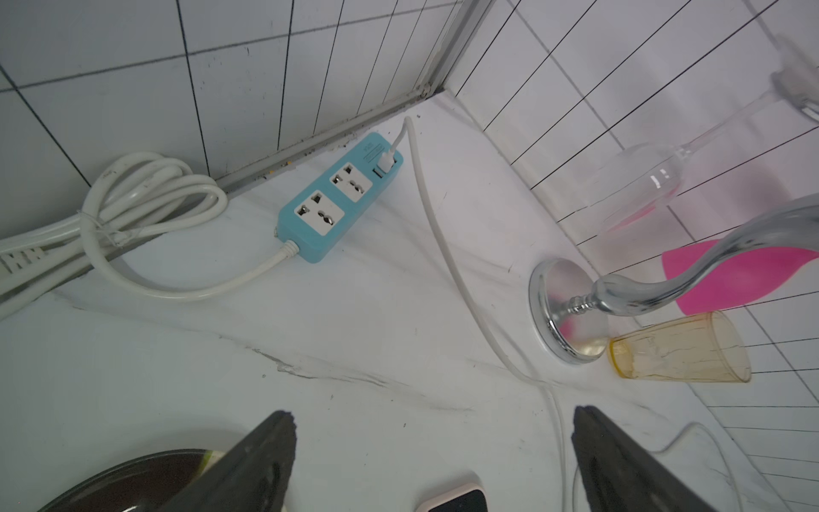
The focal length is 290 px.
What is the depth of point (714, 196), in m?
0.391
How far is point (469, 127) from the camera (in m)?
0.509
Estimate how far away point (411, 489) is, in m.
0.254
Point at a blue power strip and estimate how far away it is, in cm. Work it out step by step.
Position in the image: (317, 217)
Edges: (319, 177), (360, 214)
Apparent span = sqrt((360 - 319)^2 + (214 - 177)^2) = 55 px
Real span ≈ 5.2 cm
Distance from the camera = focal length * real span / apparent span = 290 * 5.2 / 55 = 27.4 cm
